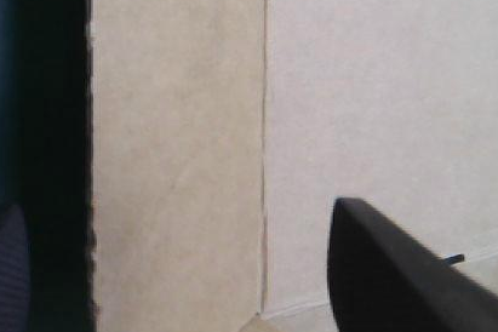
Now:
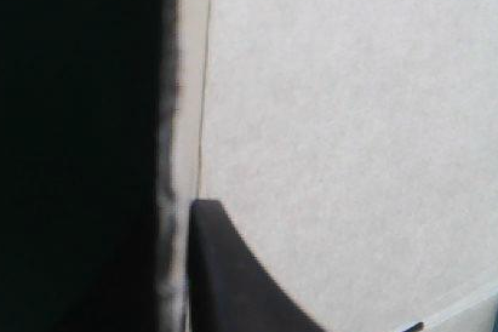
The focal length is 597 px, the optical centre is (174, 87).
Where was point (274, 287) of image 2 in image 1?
on the gripper
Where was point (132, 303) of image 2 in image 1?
on the gripper
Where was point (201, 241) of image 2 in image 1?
on the gripper
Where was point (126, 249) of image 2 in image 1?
on the gripper
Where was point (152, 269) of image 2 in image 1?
on the gripper
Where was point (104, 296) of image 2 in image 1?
on the gripper
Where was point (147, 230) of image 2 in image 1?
on the gripper
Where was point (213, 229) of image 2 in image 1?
on the gripper
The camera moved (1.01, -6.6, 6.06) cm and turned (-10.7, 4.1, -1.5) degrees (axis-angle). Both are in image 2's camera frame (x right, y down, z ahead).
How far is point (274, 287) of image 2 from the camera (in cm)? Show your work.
Match in image 1: it moves with the camera, so can't triangulate
Depth ≈ 8.4 cm
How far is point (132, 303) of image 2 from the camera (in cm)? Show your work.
Match in image 1: it moves with the camera, so can't triangulate
Depth ≈ 8.0 cm
